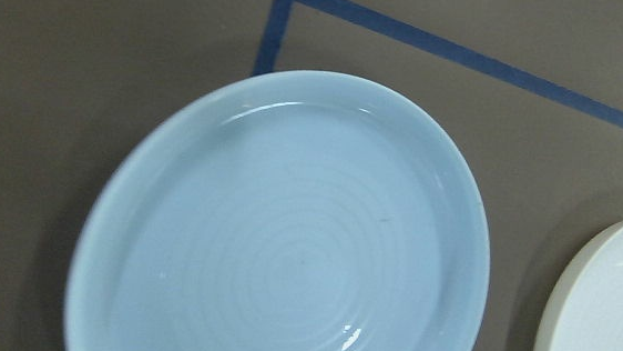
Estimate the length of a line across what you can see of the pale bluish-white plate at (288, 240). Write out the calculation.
Physical size ≈ 17.8 cm
Edge pixels: (83, 231), (486, 231)
Apparent size = 486 − 83 = 403 px
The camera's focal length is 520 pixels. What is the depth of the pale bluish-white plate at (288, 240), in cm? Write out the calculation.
Depth = focal length × physical size / apparent size = 520 × 17.8 / 403 = 23.0 cm
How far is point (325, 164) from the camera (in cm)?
23.6
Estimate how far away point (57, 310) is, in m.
0.202
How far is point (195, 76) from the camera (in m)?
0.222
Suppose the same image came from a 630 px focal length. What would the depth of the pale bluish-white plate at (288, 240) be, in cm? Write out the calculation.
Depth = focal length × physical size / apparent size = 630 × 17.8 / 403 = 27.8 cm
